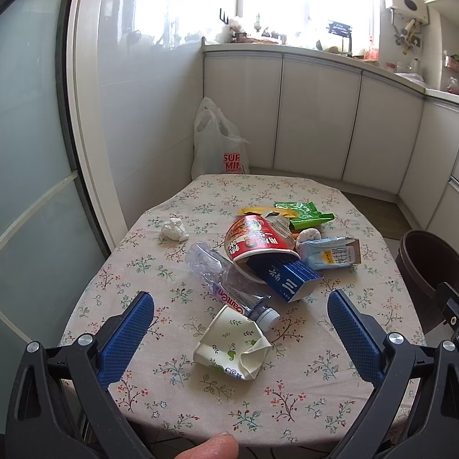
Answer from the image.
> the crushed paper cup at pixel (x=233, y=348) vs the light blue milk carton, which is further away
The light blue milk carton is farther.
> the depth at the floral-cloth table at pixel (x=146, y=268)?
Looks like 375 mm.
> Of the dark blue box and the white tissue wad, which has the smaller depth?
It's the dark blue box.
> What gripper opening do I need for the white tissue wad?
Close to 52 mm.
